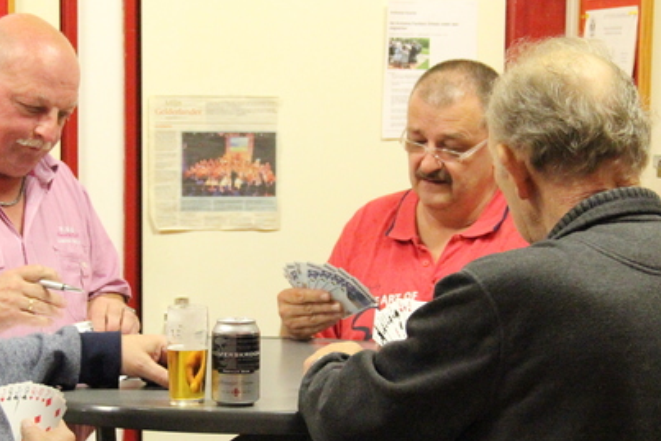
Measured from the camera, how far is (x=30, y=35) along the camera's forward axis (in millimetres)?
2462

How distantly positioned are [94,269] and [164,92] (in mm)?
775

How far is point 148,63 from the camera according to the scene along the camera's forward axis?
3.25 meters

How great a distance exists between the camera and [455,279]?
144cm

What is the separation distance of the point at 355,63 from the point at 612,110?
1827 millimetres

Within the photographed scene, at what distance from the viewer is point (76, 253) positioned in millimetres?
2608

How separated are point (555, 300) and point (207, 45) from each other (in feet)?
6.96

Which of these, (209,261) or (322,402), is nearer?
(322,402)

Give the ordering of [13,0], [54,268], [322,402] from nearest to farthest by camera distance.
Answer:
[322,402] < [54,268] < [13,0]

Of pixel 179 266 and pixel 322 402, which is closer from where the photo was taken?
pixel 322 402

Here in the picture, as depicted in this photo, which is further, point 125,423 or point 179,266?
point 179,266

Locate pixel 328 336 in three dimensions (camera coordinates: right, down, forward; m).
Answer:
(0.00, 0.29, 2.57)

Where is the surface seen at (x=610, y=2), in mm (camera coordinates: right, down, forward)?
(827, -643, 3176)

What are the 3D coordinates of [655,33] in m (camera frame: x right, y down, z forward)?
(0.89, -0.51, 2.96)

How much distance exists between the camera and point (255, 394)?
67.0 inches

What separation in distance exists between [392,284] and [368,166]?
0.91 metres

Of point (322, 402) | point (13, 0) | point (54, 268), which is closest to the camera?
point (322, 402)

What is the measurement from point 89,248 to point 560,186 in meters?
1.46

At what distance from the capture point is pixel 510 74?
1676 millimetres

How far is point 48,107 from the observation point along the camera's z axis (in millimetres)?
2447

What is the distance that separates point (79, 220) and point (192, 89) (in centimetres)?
76

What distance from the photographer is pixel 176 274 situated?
328cm

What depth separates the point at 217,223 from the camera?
10.8 feet
